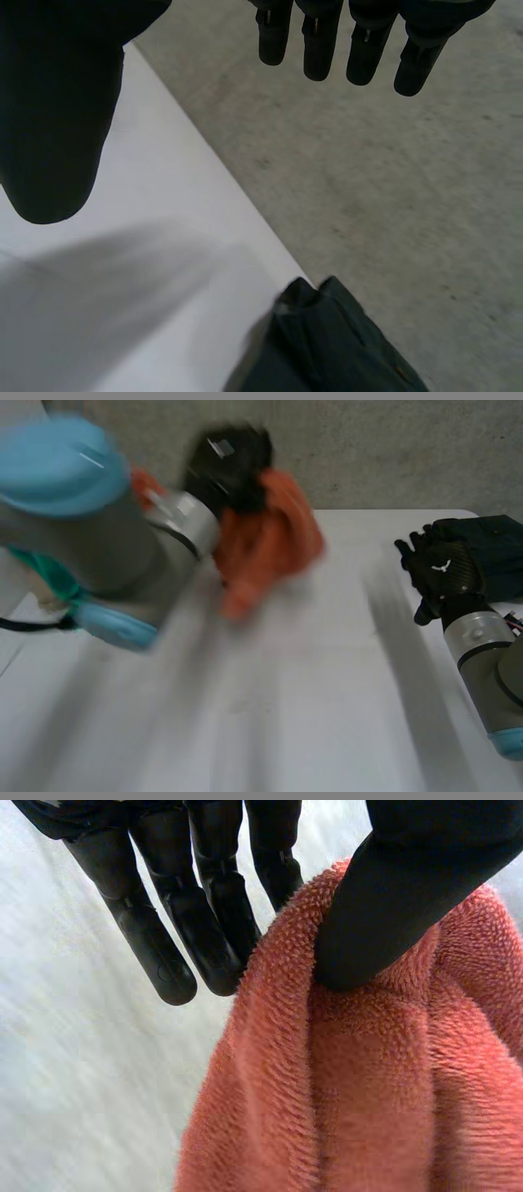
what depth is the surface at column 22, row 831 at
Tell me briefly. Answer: 55.2 cm, roughly.
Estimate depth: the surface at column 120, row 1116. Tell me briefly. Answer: It's roughly 53.4 cm from the lens.
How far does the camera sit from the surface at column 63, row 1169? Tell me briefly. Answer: The depth is 48.6 cm.
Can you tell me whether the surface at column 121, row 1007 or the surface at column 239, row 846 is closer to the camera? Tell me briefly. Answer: The closer one is the surface at column 121, row 1007.
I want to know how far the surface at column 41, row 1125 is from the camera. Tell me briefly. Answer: Close to 48.4 cm.
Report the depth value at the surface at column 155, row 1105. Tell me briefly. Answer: Roughly 56.0 cm.
